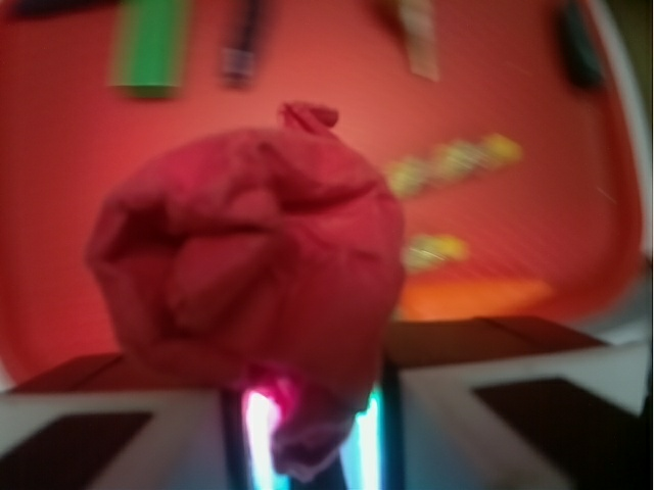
In this image, is the spot at (155, 110) over 300 mm away from the camera?
no
In this image, is the spot at (21, 179) over 130 mm away from the camera?
yes
In this image, is the spot at (103, 190) over 75 mm away from the camera?
yes
In this image, is the spot at (33, 158) over 70 mm away from the camera?
yes
In this image, is the spot at (21, 182) over 300 mm away from the camera?
no
In this image, is the spot at (105, 84) over 70 mm away from the camera?
yes
